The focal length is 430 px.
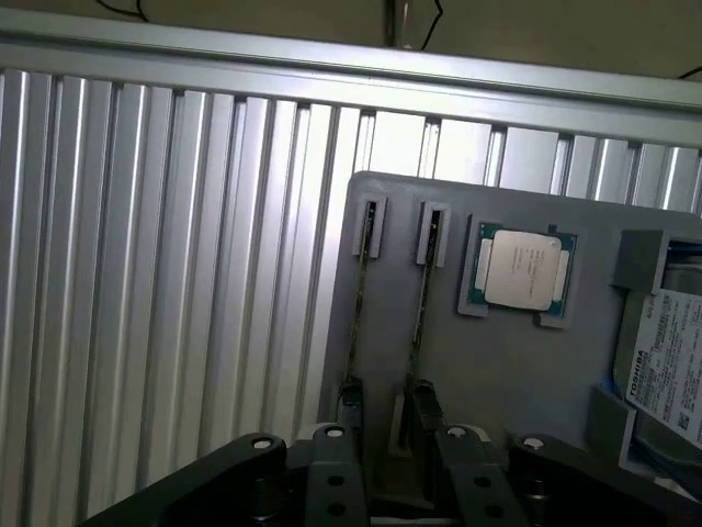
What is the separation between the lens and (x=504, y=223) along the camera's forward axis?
0.25 metres

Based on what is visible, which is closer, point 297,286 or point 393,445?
point 393,445

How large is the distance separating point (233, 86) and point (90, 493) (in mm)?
286

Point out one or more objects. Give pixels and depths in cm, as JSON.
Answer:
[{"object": "grey fixture tray", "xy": [516, 384], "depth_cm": 25.5}, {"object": "silver hard drive", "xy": [669, 363], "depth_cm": 19.8}, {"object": "processor chip", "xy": [525, 269], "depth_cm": 23.8}]

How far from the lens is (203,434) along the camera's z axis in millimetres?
284

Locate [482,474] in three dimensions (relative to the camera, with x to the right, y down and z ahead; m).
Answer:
(0.026, 0.041, 0.085)

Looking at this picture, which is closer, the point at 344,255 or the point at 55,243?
the point at 344,255

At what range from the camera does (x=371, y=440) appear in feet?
0.87

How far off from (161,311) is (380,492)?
0.18m

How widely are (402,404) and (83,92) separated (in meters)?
0.28

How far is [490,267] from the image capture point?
23.9 cm

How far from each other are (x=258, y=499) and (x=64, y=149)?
27.7 cm

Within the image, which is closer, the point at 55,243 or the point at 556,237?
the point at 556,237

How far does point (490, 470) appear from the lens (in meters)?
0.09

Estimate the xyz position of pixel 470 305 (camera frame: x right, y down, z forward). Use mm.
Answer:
(68, 21, 244)

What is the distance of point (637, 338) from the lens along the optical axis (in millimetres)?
226

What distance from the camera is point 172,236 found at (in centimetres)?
27.6

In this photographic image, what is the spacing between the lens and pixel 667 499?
78 mm
